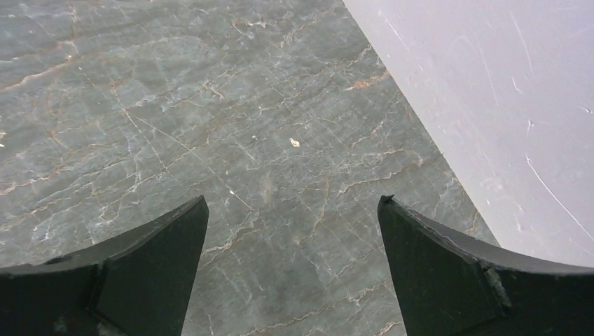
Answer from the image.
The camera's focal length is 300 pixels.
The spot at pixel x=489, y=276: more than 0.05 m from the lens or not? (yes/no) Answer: Yes.
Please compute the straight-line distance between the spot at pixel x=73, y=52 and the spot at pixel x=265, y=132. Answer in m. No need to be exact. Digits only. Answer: 0.17
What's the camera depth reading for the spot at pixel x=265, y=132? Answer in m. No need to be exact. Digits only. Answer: 0.26
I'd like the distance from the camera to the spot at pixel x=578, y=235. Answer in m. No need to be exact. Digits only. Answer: 0.25
